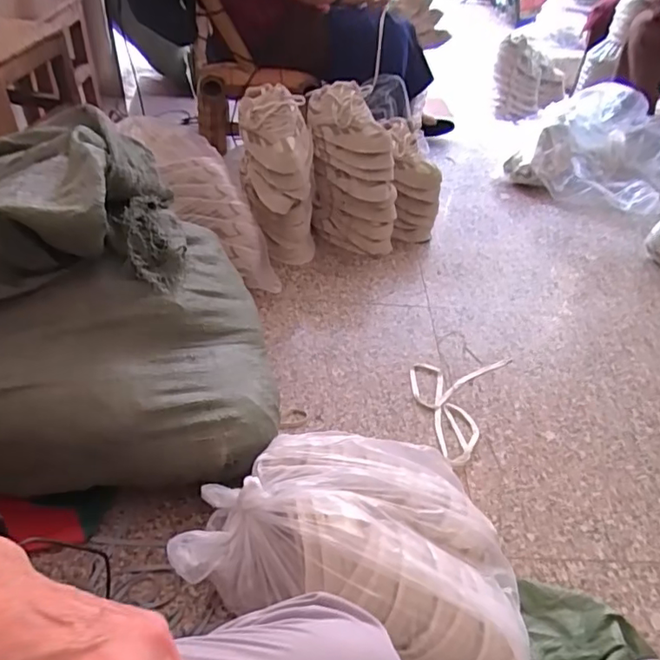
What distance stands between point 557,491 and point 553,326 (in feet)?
1.567

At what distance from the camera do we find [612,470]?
3.259ft

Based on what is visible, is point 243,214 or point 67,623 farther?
point 243,214

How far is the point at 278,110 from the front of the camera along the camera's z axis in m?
1.188

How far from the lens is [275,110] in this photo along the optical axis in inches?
46.56

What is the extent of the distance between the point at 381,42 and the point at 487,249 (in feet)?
2.411

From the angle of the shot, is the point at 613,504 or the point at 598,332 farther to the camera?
the point at 598,332

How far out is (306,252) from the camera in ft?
4.483

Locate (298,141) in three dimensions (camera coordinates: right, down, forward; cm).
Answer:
(-7.1, -42.1, 122.4)

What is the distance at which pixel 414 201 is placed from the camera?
149.8 cm

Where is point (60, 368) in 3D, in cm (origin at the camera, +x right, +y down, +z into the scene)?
(-34.6, 5.0, 69.4)

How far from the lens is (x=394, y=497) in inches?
29.09

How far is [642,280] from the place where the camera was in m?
1.462

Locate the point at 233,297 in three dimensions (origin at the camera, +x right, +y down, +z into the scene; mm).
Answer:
(-160, -54, 897)

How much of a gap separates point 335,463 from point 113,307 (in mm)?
370

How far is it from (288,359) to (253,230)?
0.948 feet

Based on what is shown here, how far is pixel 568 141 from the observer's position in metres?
1.835

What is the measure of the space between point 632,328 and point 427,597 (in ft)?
3.189

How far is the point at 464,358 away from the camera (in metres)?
1.181

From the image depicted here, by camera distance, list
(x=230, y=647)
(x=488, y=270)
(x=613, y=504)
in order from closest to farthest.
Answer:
(x=230, y=647) < (x=613, y=504) < (x=488, y=270)

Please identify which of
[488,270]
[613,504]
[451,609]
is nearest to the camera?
[451,609]

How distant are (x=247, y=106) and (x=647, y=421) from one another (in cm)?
104.9

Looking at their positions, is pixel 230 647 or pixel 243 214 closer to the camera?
pixel 230 647
